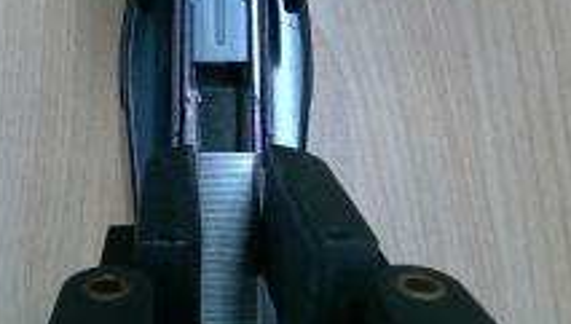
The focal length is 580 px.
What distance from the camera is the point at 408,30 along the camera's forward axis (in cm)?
18.4

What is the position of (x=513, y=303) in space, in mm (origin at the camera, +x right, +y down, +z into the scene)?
(60, 38, 170)

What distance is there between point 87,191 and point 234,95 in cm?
6.4

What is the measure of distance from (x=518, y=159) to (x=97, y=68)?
124 millimetres

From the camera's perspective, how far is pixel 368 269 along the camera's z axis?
0.076 m

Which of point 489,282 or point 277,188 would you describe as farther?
point 489,282

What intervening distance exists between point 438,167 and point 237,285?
3.73 inches

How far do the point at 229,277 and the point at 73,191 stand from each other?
79mm

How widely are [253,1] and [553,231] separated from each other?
4.20 inches

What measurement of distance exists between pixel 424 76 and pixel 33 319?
132 millimetres

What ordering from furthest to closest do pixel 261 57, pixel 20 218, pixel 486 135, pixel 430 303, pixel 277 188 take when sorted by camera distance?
pixel 486 135
pixel 20 218
pixel 261 57
pixel 277 188
pixel 430 303

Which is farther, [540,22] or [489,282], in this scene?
[540,22]

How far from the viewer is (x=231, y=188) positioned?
10.2cm

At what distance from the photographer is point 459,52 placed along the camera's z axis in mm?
185

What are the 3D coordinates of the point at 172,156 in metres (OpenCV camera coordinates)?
(-0.020, -0.001, 0.099)

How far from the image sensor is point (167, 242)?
0.241ft

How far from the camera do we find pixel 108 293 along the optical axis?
69 millimetres

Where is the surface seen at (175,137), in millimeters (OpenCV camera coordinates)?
(-23, -5, 117)

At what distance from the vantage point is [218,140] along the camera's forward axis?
0.384ft

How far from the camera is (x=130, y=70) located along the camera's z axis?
0.153 m

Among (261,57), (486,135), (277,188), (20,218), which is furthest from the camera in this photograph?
(486,135)

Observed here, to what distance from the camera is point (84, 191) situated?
15.9cm
